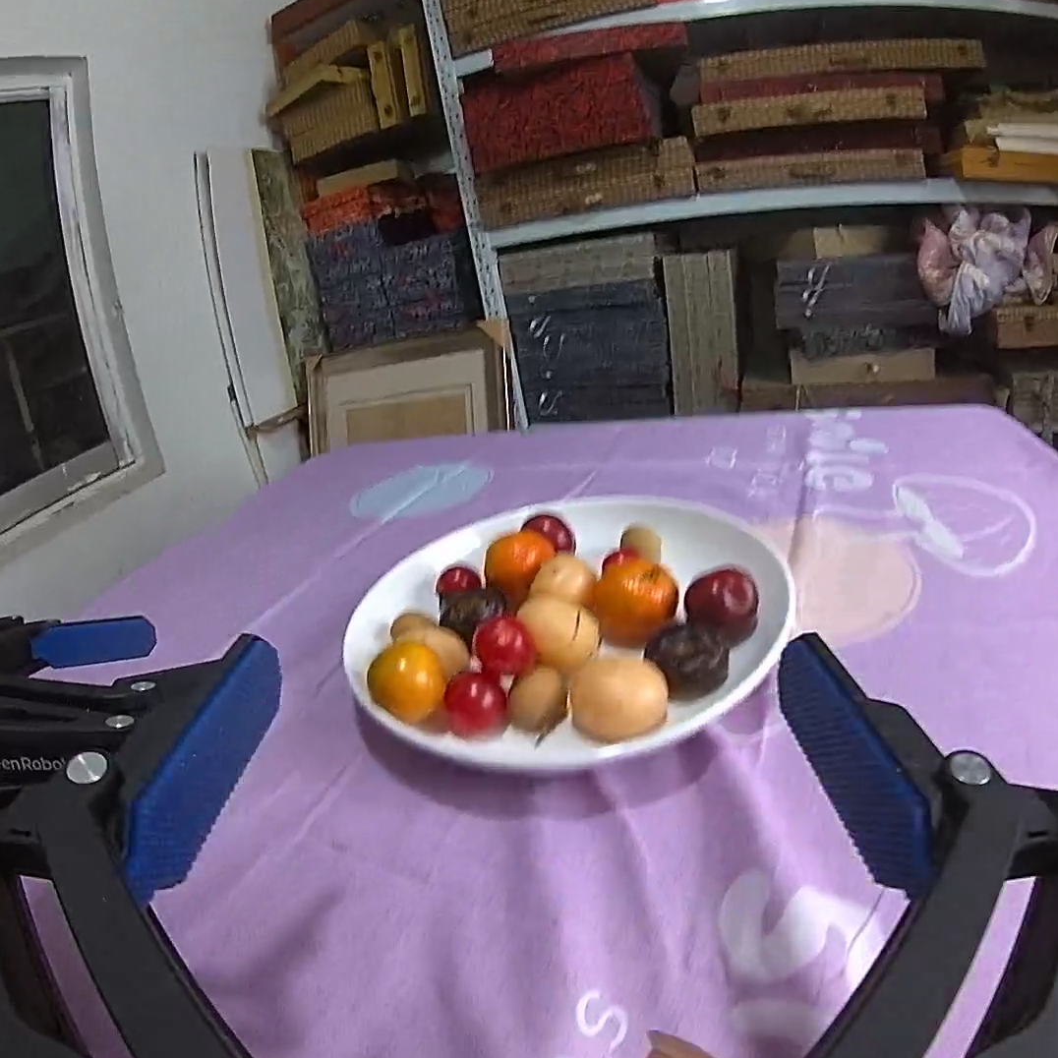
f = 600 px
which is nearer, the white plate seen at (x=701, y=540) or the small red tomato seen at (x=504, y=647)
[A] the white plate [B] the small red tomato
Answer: [B] the small red tomato
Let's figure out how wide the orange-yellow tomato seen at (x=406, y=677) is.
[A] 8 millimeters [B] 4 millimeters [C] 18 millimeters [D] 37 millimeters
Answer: [D] 37 millimeters
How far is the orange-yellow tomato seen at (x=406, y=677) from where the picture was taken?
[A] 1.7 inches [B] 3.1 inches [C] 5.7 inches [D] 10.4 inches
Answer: [D] 10.4 inches
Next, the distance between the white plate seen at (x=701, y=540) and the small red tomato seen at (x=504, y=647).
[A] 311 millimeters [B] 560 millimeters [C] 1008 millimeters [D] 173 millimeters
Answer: [D] 173 millimeters
